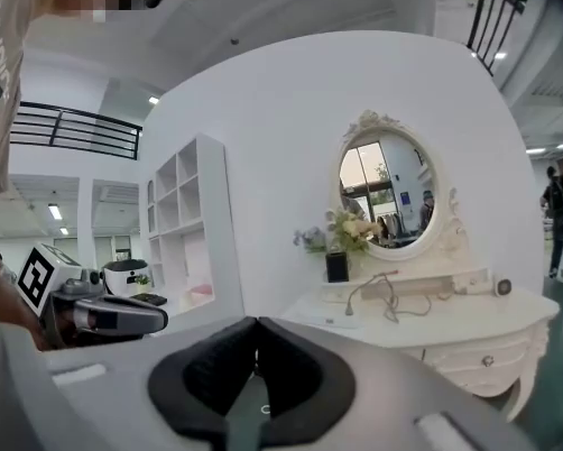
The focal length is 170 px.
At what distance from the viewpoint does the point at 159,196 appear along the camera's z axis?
1342 millimetres

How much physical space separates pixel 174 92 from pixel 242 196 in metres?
2.244

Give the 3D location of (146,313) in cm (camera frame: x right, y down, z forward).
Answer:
(-14.6, 9.7, 13.7)

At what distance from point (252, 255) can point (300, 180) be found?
1.881 ft

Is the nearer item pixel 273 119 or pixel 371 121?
pixel 371 121

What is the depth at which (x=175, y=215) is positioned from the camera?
4.553 ft

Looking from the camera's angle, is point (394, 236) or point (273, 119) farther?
point (273, 119)

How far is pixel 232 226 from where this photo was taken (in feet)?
3.976

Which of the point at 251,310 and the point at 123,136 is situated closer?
the point at 251,310

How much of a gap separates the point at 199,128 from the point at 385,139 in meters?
1.596

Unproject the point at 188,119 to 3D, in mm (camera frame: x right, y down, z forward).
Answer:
(-992, -1206, 1552)

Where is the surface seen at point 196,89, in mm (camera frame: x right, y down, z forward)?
(-930, -1621, 1533)

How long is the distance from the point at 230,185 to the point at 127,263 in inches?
63.55

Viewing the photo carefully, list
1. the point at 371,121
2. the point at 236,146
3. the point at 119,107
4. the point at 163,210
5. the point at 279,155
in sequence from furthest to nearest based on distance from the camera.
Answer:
the point at 119,107, the point at 163,210, the point at 236,146, the point at 279,155, the point at 371,121

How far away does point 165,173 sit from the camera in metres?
1.368

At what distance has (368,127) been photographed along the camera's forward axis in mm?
745

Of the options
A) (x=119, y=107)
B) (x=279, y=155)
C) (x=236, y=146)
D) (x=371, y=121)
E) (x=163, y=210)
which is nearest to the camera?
(x=371, y=121)

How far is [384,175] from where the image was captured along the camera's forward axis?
0.769 metres

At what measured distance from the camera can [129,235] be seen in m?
3.139

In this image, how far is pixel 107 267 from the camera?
133.0 centimetres

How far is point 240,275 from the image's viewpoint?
3.846 ft

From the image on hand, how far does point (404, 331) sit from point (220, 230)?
3.549 ft

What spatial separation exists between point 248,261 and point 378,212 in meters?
0.845
